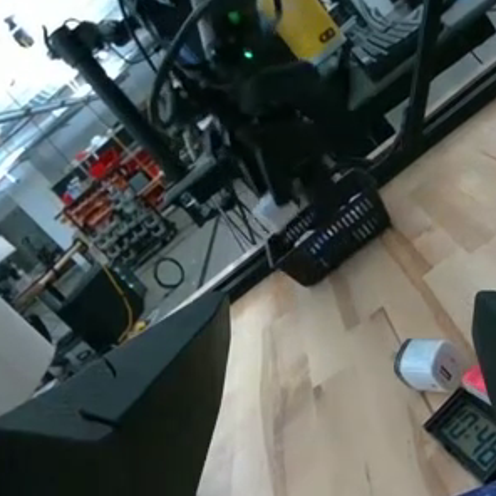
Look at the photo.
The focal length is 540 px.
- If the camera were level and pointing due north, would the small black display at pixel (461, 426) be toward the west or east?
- east
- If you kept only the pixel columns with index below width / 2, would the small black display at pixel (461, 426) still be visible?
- no
